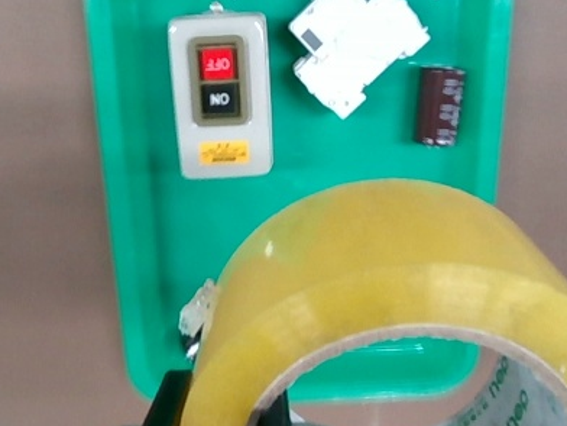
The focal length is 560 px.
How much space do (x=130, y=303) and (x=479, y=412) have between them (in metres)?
0.275

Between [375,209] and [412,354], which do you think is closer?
[375,209]

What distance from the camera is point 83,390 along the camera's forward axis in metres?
0.454

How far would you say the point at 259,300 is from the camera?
12.8 centimetres

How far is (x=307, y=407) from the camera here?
0.475m

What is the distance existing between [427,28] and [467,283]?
299mm

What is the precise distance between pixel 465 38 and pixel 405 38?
0.180 ft

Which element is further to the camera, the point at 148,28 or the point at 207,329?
the point at 148,28

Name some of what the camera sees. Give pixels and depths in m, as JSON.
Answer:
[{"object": "tape", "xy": [428, 270], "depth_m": 0.116}, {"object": "green tray", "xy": [123, 123], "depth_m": 0.361}]

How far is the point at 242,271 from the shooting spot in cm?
15.0

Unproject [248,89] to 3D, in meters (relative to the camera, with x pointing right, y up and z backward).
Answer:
(-0.021, 0.074, -0.332)

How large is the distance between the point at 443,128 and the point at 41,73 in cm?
27.2

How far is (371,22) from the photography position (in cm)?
33.8

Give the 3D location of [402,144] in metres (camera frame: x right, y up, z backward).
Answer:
(0.085, 0.049, -0.401)

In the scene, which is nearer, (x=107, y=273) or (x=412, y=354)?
(x=107, y=273)

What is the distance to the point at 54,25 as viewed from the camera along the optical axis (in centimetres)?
35.8

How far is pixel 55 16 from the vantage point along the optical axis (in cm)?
35.6

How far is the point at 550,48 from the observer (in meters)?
0.388
